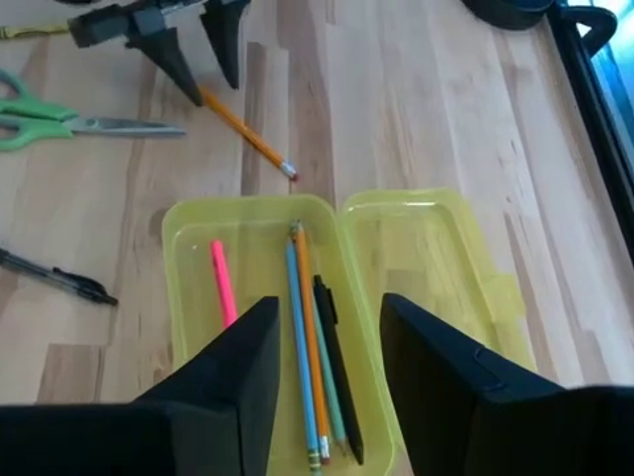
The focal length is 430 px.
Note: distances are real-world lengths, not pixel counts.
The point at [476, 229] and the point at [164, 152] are 11.9 inches apart.
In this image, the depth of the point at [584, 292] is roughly 16.9 inches.
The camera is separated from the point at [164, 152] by 14.6 inches.
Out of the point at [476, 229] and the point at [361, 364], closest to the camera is the point at [361, 364].
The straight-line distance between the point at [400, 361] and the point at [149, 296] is 10.8 inches.
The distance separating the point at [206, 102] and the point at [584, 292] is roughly 16.0 inches.
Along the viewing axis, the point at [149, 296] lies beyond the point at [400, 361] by 9.2 inches.
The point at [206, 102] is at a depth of 15.9 inches.
